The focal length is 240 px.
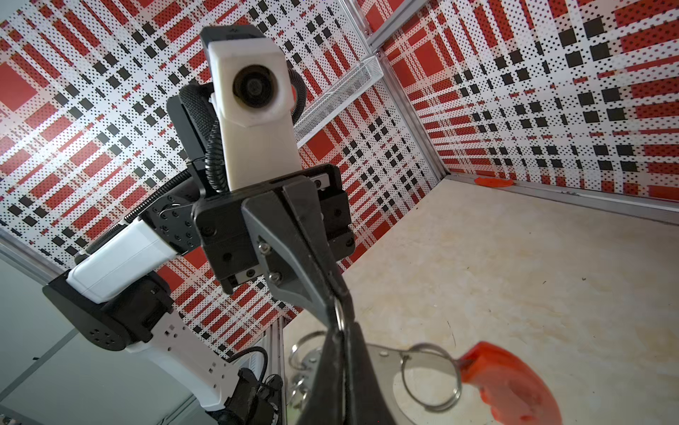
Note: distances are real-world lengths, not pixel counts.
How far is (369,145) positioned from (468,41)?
1.205 feet

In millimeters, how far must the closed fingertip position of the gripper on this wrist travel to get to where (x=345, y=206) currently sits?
107

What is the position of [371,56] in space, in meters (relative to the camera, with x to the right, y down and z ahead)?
(0.075, -0.378, 0.635)

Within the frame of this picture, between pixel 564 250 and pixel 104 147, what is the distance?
3.347ft

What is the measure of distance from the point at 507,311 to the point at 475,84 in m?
0.444

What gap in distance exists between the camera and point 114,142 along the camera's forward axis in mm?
601

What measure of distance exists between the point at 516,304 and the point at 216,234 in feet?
1.512

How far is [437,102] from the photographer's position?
0.667 m

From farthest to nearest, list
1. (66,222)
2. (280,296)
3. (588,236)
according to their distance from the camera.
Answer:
(66,222) > (588,236) > (280,296)

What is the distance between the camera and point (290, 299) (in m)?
0.142

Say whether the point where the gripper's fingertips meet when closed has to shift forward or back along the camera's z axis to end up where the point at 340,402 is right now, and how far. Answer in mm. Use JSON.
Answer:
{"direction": "back", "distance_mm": 33}

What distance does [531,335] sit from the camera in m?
0.350

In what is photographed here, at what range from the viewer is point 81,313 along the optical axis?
30.8 cm

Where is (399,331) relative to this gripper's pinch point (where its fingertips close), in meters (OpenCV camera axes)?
(0.117, 0.189, 0.398)

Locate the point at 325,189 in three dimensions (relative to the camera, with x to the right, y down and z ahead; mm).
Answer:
(-13, -13, 185)

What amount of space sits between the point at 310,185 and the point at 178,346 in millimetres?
409

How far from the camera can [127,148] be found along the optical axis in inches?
24.04

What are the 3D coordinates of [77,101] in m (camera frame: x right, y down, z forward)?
(-0.630, -0.235, 0.564)

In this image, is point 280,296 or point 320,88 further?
point 320,88

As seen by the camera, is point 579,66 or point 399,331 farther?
point 399,331

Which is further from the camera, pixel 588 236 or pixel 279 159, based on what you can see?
pixel 588 236

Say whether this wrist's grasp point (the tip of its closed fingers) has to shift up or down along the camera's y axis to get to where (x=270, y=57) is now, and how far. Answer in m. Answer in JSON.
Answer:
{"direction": "up", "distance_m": 0.115}

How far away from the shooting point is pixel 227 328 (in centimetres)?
77.6

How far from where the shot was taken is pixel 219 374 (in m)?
0.429

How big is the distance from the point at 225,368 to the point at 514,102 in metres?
0.751

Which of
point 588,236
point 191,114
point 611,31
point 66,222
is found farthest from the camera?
point 66,222

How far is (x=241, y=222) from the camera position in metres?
0.144
